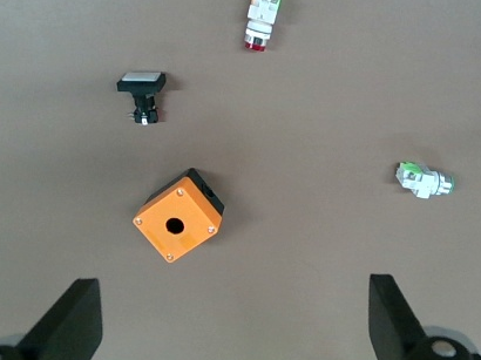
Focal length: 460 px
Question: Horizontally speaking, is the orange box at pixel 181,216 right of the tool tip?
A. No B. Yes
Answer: A

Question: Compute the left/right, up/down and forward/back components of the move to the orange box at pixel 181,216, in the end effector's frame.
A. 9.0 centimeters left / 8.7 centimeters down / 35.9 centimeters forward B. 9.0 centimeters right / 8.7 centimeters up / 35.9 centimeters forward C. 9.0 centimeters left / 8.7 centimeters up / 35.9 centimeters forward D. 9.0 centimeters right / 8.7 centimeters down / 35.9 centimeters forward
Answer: A

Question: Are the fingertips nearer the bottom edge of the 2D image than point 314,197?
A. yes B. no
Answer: A

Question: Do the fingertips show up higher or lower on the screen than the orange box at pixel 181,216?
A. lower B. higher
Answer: A

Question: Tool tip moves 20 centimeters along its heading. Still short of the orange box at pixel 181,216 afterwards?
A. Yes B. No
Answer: A

